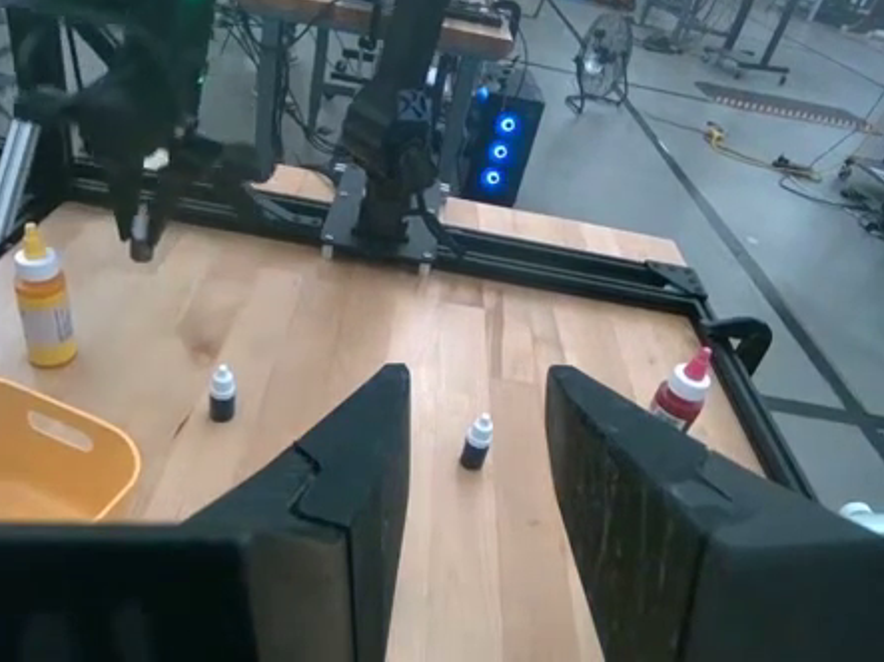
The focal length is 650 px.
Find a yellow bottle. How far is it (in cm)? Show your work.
Pixel: (38, 272)
Edges: (28, 223), (54, 365)
Apparent size = √((54 - 28)² + (365 - 223)²) = 144 px
Real size ≈ 11.1 cm
Depth = focal length · real size / apparent size = 650 · 11.1 / 144 = 50.1 cm
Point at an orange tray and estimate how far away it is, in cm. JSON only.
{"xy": [10, 459], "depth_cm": 40.6}
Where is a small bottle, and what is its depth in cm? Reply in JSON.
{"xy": [681, 391], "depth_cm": 48.8}
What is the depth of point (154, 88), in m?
0.43
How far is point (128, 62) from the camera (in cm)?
43.0
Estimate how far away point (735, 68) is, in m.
5.41
